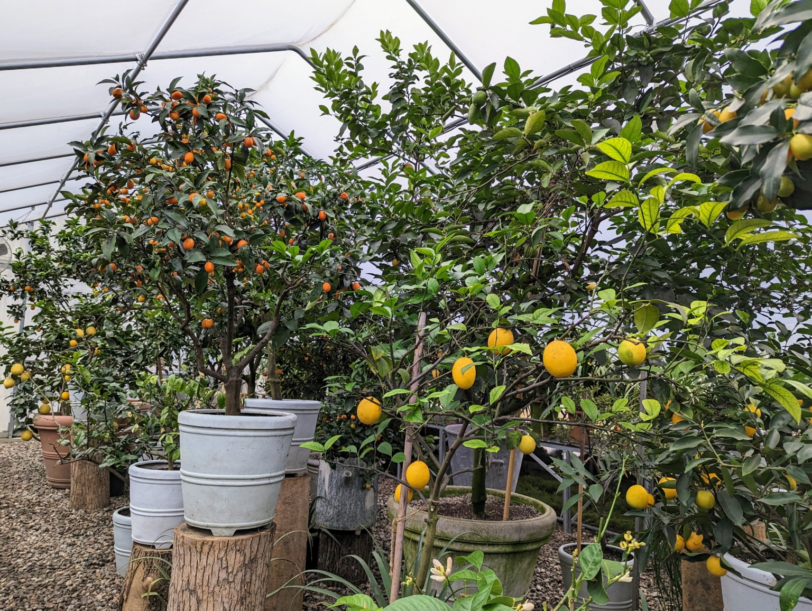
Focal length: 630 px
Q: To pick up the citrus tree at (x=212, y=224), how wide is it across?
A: roughly 1.04 m
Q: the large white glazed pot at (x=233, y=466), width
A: About 0.41 m, judging by the image.
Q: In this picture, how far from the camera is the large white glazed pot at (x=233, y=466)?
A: The large white glazed pot at (x=233, y=466) sits about 2.02 m away.
